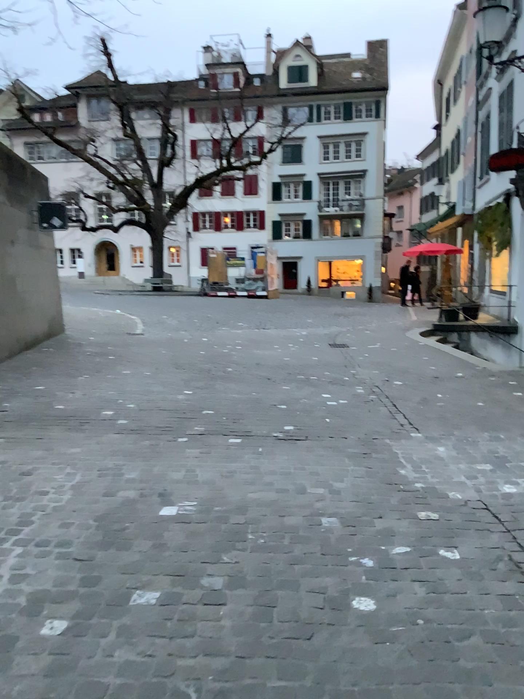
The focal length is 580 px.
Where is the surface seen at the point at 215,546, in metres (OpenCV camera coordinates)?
(-0.22, 0.99, 2.81)

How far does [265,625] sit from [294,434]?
8.64 feet

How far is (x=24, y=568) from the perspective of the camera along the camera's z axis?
2561 mm

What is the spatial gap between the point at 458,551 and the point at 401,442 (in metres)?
1.80

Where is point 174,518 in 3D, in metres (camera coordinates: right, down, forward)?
(-0.46, 0.95, 3.11)

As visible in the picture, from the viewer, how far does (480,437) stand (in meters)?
4.71

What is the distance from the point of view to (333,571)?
261 centimetres

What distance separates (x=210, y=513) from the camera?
126 inches

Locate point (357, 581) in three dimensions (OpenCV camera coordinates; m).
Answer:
(0.42, 1.04, 2.52)

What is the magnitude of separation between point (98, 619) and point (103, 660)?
24cm

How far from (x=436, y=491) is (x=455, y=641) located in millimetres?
1526

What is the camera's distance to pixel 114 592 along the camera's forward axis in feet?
7.79

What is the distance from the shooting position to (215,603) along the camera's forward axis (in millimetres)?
2314

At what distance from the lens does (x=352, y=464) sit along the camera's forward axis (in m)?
4.07

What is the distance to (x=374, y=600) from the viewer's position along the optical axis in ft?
7.77

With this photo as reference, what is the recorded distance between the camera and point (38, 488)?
138 inches
